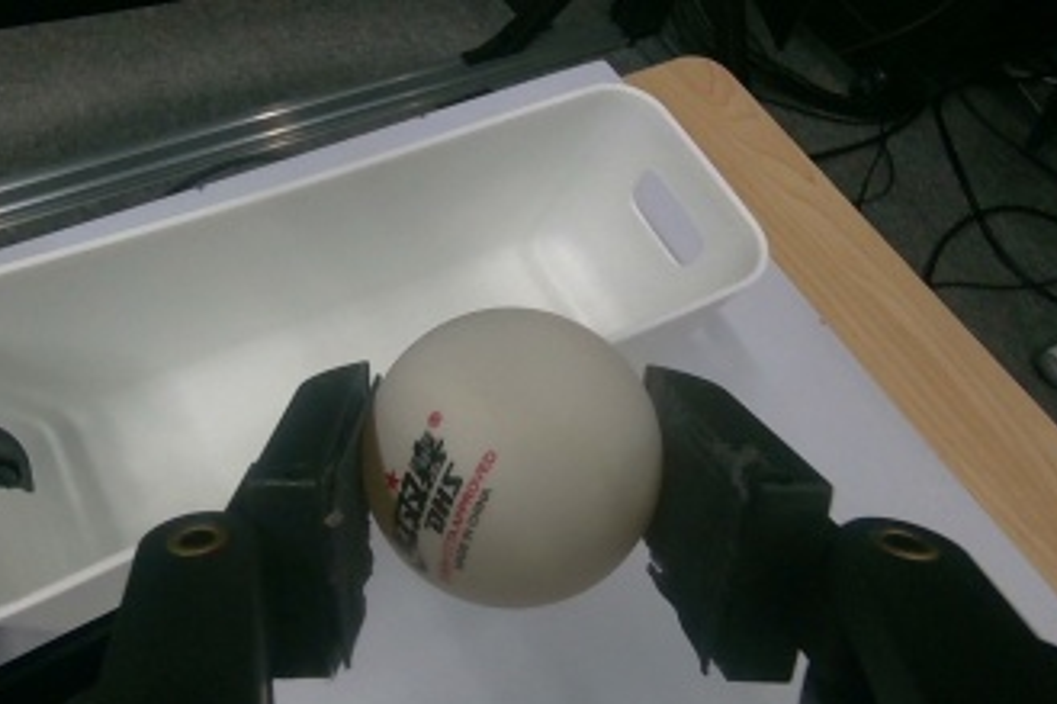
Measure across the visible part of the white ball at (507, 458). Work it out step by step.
True span: about 3.7 cm
Edge pixels: (367, 458), (660, 458)
Span in the image = 660 - 367 = 293 px
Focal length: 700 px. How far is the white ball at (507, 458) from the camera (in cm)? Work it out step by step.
Distance = focal length * true span / span in the image = 700 * 3.7 / 293 = 8.8 cm
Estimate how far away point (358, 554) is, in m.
0.088
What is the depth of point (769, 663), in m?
0.078
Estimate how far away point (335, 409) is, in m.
0.089
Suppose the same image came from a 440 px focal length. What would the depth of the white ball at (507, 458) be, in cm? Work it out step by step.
Distance = focal length * true span / span in the image = 440 * 3.7 / 293 = 5.6 cm
